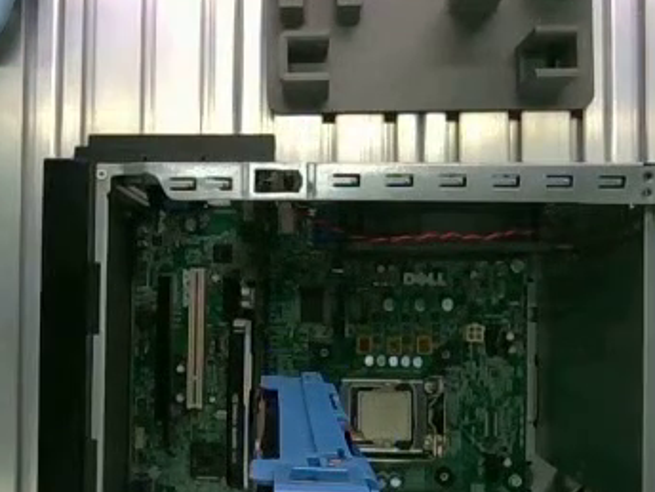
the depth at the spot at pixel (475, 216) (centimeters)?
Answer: 33.3 cm
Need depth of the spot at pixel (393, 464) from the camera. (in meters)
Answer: 0.466 m
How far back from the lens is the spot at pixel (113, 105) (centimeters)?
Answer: 49.2 cm
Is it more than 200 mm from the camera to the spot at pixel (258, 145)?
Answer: yep
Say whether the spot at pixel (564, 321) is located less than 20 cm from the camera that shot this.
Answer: nope
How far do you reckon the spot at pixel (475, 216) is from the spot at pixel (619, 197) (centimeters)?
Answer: 5.9 cm
